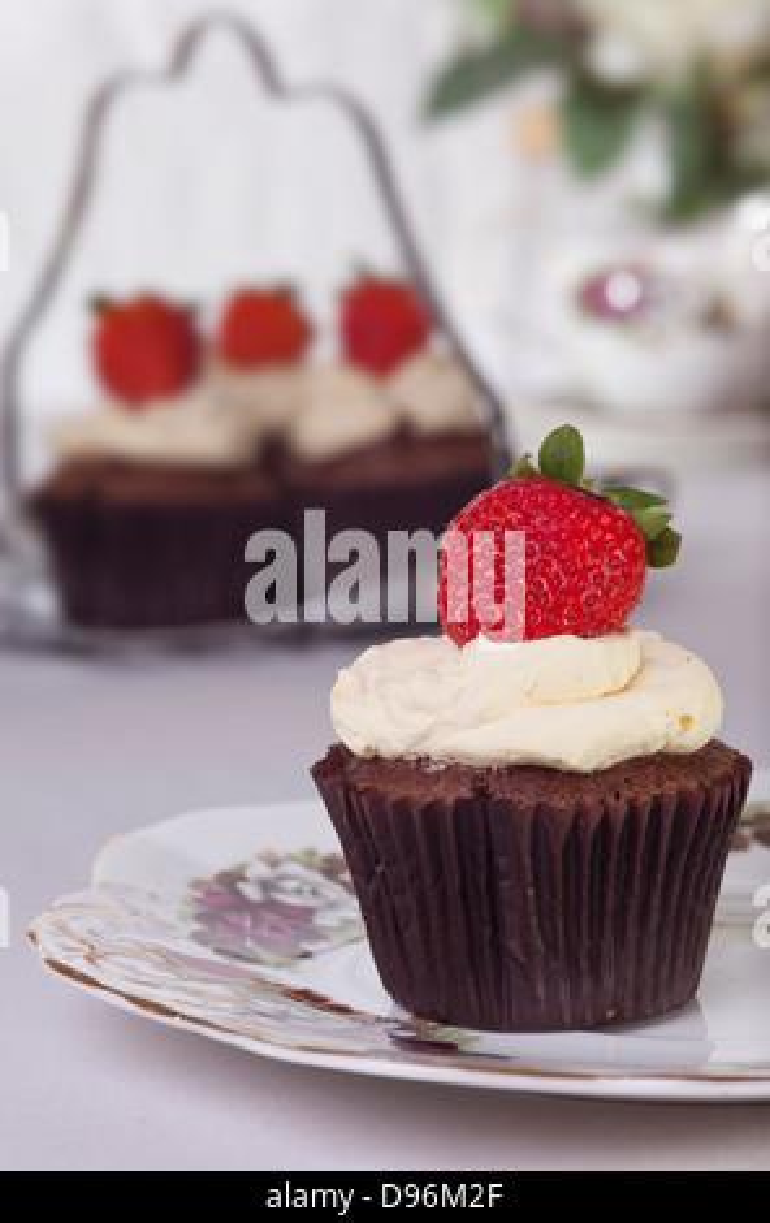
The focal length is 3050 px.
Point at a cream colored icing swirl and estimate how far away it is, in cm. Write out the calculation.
Pixel: (529, 703)
Edge pixels: (331, 703), (721, 703)
Size in pixels = 721 - 331 = 390 px
Actual size ≈ 6.2 cm
Depth = focal length * actual size / size in pixels = 3050 * 6.2 / 390 = 48.5 cm
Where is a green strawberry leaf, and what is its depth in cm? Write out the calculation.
Pixel: (620, 495)
Edge pixels: (542, 446), (680, 545)
Size in pixels = sqrt((680 - 542)^2 + (545 - 446)^2) = 170 px
Actual size ≈ 2.7 cm
Depth = focal length * actual size / size in pixels = 3050 * 2.7 / 170 = 48.4 cm
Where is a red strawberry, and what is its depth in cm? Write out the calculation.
Pixel: (555, 552)
Edge pixels: (440, 597), (664, 503)
Size in pixels = sqrt((664 - 440)^2 + (597 - 503)^2) = 243 px
Actual size ≈ 3.8 cm
Depth = focal length * actual size / size in pixels = 3050 * 3.8 / 243 = 47.7 cm
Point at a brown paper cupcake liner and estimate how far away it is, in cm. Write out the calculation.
Pixel: (537, 896)
Edge pixels: (360, 896), (714, 901)
Size in pixels = sqrt((714 - 360)^2 + (901 - 896)^2) = 354 px
Actual size ≈ 5.6 cm
Depth = focal length * actual size / size in pixels = 3050 * 5.6 / 354 = 48.2 cm
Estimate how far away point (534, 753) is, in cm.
47.6
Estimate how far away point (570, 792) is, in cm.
47.8
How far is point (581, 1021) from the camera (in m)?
0.48
